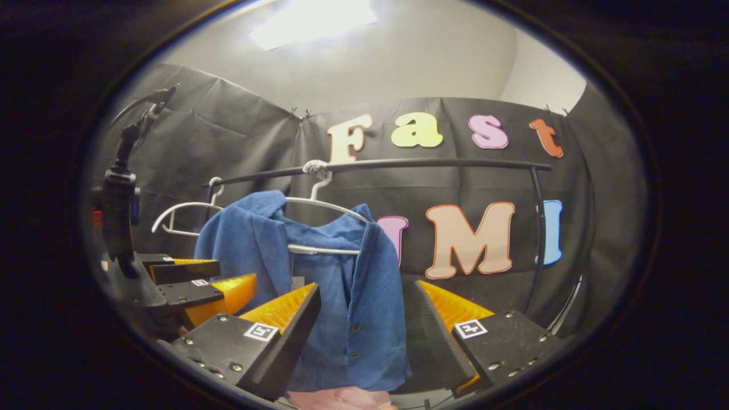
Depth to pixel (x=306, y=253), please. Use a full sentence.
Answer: In camera coordinates, pixel (x=306, y=253) has a depth of 31.6 centimeters.
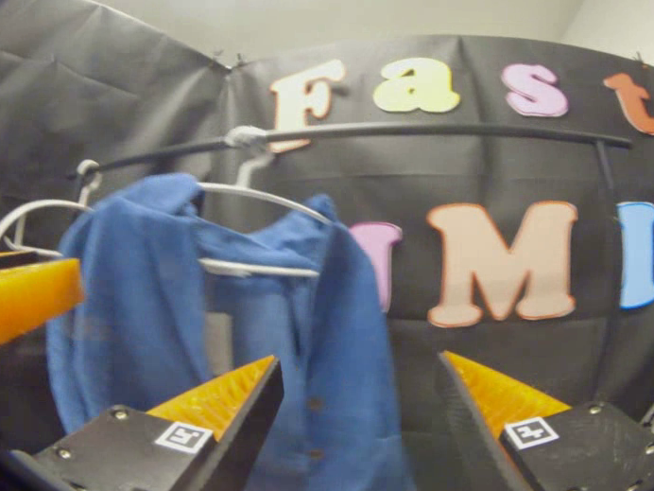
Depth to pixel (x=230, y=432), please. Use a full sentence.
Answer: In camera coordinates, pixel (x=230, y=432) has a depth of 7.8 centimeters.
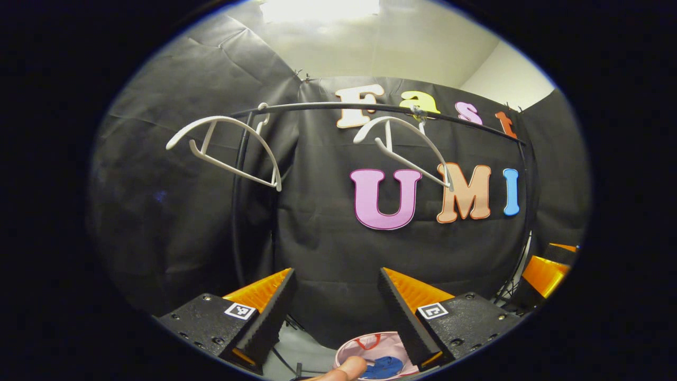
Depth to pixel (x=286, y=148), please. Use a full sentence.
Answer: In camera coordinates, pixel (x=286, y=148) has a depth of 69.3 centimeters.
